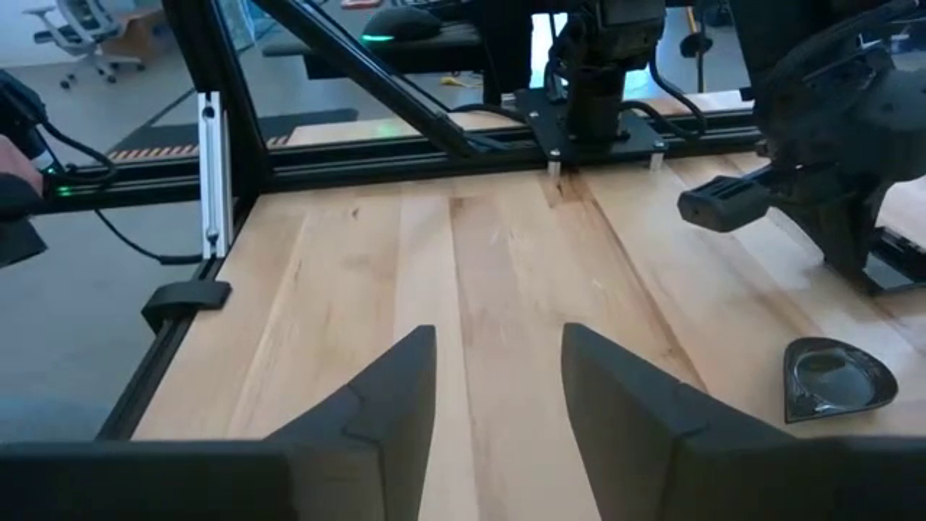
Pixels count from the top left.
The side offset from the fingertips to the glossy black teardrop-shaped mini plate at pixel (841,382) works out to 19.8cm right.
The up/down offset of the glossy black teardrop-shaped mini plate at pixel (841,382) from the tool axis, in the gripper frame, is 9.5cm down.
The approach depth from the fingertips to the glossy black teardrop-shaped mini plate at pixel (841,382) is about 12.0cm.
